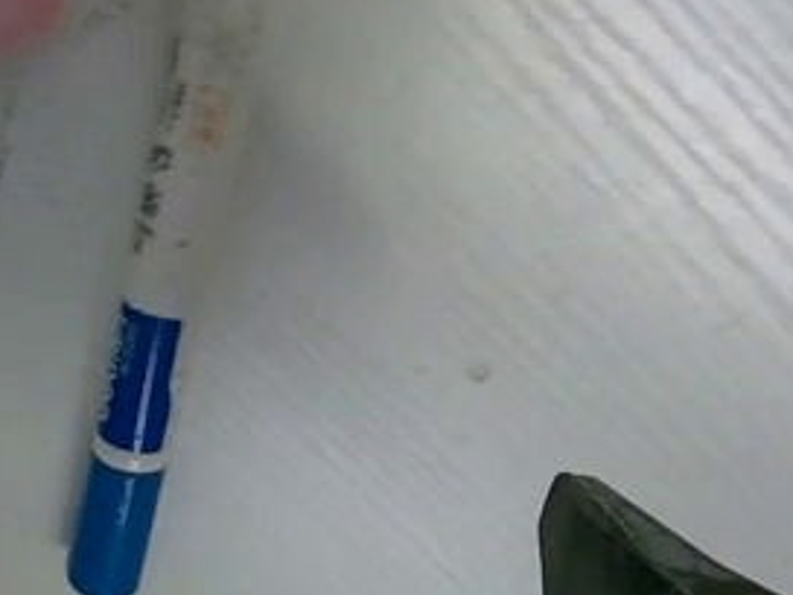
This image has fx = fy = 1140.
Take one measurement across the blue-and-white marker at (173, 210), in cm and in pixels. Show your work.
Actual size: about 1.4 cm
Edge pixels: (141, 204), (221, 220)
Size in the image = sqrt((221 - 141)^2 + (220 - 204)^2) = 82 px
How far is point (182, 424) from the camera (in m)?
0.22
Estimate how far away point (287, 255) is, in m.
0.21
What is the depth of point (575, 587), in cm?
13.4
